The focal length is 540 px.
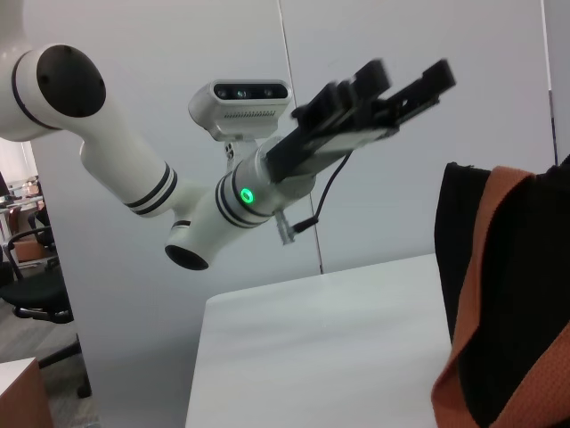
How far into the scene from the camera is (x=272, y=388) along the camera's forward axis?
495 mm

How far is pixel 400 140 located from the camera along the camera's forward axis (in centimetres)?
82.0

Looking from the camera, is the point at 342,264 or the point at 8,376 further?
the point at 8,376

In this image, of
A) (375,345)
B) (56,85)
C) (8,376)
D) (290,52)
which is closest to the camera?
(56,85)

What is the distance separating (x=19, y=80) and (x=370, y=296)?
1.558ft

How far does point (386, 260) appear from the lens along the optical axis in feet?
2.797

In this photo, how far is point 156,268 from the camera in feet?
2.630

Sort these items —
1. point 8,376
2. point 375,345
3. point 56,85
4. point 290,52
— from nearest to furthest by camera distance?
point 56,85 → point 375,345 → point 290,52 → point 8,376

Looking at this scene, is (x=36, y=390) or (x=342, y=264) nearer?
(x=342, y=264)

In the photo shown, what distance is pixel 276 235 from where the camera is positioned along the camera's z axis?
2.692 ft

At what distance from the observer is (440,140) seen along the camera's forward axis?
830mm

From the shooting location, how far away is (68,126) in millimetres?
437

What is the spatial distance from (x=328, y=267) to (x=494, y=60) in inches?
15.85

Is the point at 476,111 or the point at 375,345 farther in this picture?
the point at 476,111

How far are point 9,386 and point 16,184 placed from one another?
3278 millimetres

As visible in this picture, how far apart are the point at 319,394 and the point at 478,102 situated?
1.807 ft

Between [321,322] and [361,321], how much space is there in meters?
0.047

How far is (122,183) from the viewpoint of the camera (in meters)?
0.482

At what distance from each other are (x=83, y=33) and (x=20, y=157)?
3664 millimetres

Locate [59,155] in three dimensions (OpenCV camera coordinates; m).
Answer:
(-0.321, -0.083, 0.752)

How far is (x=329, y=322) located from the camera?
0.634 meters

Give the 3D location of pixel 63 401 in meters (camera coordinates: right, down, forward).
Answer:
(-0.836, 0.685, 2.003)

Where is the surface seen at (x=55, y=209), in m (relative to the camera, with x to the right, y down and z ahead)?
(-0.331, -0.008, 0.765)
